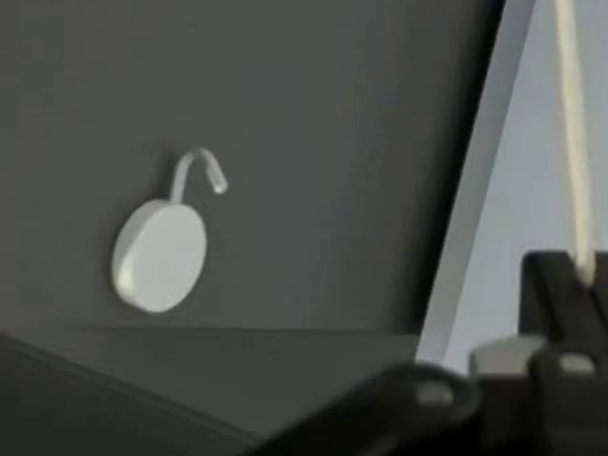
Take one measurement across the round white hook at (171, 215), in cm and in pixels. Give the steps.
True span: about 5.1 cm
Opposite edges: (140, 311), (194, 148)
Apparent span = sqrt((194 - 140)^2 + (311 - 148)^2) = 172 px
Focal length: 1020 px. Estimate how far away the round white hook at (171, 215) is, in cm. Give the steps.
Depth = focal length * true span / apparent span = 1020 * 5.1 / 172 = 30.2 cm
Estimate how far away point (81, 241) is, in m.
0.282
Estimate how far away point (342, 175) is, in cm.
39.7
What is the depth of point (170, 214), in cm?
30.2
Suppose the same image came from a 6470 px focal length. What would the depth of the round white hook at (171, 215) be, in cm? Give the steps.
Depth = focal length * true span / apparent span = 6470 * 5.1 / 172 = 191.8 cm
